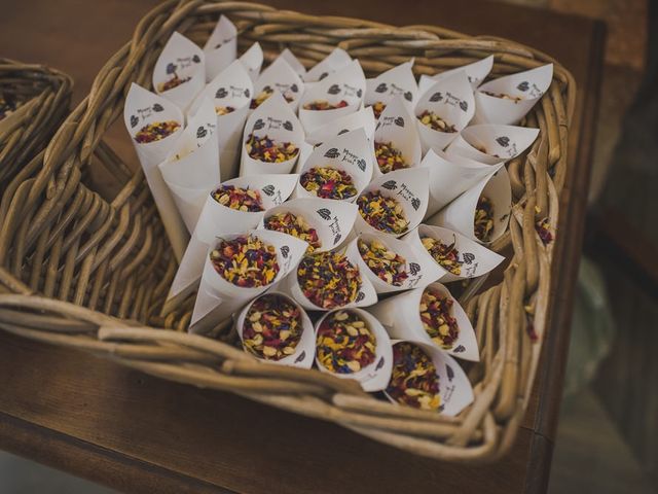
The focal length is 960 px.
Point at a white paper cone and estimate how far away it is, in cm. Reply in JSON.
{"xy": [154, 155], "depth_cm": 81.3}
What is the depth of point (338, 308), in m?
0.741
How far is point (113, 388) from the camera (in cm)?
78.7
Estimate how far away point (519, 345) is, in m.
0.686
